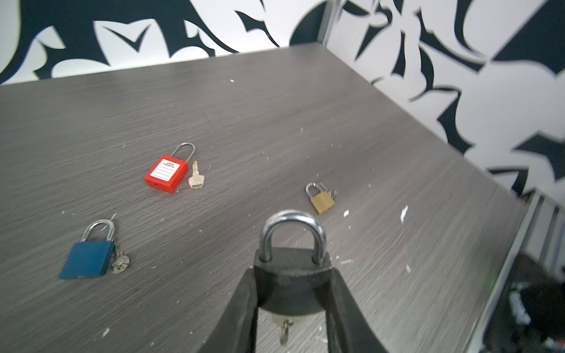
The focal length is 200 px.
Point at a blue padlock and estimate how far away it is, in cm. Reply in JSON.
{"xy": [91, 254], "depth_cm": 22.3}
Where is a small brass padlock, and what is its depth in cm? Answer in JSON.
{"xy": [322, 201], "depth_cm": 32.6}
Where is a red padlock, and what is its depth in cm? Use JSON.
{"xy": [169, 171], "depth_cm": 29.2}
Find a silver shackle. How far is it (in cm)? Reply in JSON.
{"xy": [285, 216], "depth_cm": 7.5}
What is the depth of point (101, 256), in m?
0.22
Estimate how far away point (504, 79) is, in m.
0.43
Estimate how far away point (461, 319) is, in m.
0.27
